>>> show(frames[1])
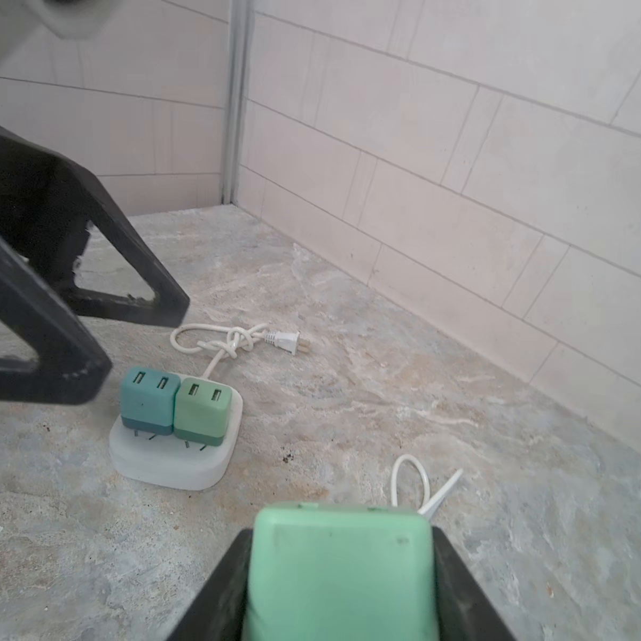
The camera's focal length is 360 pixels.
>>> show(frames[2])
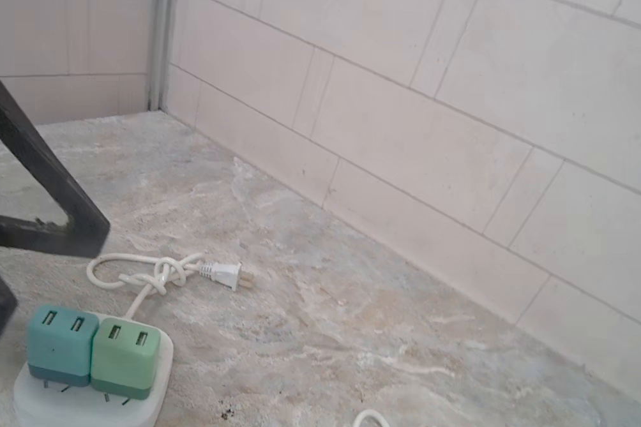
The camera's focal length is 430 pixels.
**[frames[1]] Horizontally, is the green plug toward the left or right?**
Left.

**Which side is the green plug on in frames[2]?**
Left.

